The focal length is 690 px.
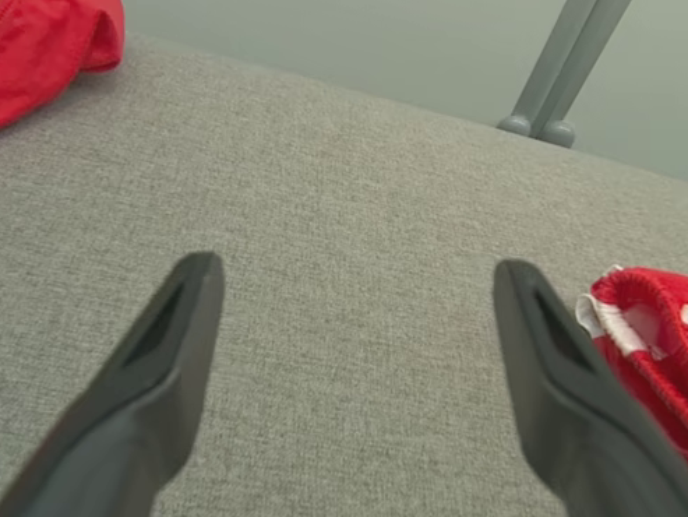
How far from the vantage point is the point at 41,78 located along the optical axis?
26.9 centimetres

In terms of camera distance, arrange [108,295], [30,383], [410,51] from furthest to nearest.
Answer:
[410,51], [108,295], [30,383]

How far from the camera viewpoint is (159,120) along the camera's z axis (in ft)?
0.990

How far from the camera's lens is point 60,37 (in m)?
0.274

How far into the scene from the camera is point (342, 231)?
0.280m

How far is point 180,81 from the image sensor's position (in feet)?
1.116

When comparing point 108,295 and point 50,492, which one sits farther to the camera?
point 108,295

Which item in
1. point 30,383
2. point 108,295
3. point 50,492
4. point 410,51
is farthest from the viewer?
point 410,51

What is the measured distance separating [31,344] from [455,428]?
0.132m

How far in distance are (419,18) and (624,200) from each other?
1.167ft

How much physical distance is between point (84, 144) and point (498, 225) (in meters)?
0.185

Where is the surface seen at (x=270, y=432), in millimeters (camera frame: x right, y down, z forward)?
(-22, 51, 200)

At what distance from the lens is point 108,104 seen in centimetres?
30.1

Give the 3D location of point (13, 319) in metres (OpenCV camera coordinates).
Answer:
(-0.099, 0.018, 0.203)

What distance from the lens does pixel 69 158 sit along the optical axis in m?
0.264

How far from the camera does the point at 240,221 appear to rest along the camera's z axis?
0.866 ft

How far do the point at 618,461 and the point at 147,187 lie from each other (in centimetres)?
22.1

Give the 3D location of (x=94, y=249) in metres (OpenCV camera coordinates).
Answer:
(-0.085, -0.003, 0.232)

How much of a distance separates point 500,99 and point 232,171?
1.723 feet

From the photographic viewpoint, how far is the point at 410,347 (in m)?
0.241

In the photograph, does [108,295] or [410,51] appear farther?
[410,51]

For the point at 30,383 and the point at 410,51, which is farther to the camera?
the point at 410,51

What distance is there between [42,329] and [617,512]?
0.176 metres
